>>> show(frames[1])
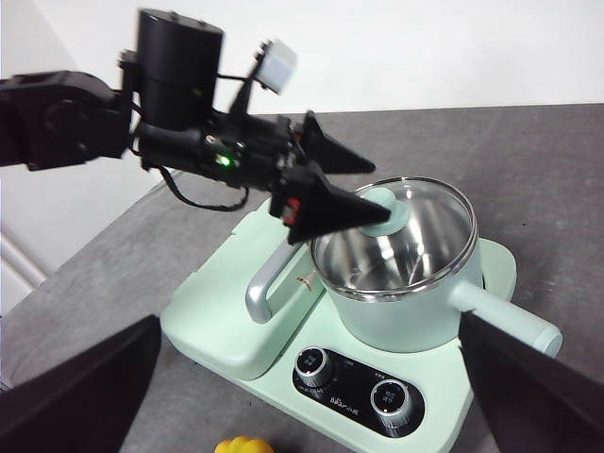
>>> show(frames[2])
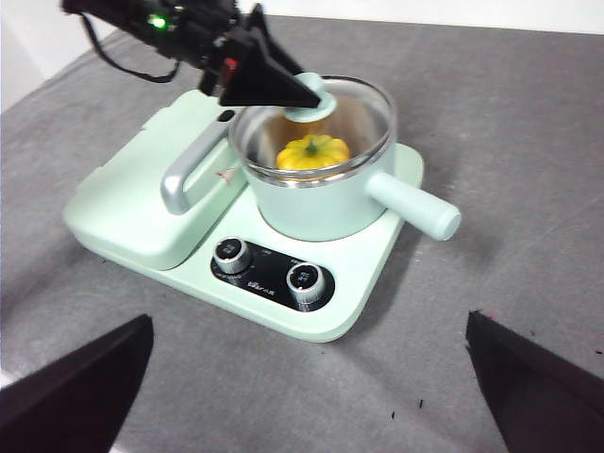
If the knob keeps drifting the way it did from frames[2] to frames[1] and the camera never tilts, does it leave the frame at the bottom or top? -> Bottom
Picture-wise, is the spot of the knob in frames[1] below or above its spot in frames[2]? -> Below
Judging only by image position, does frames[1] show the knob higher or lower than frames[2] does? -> Lower
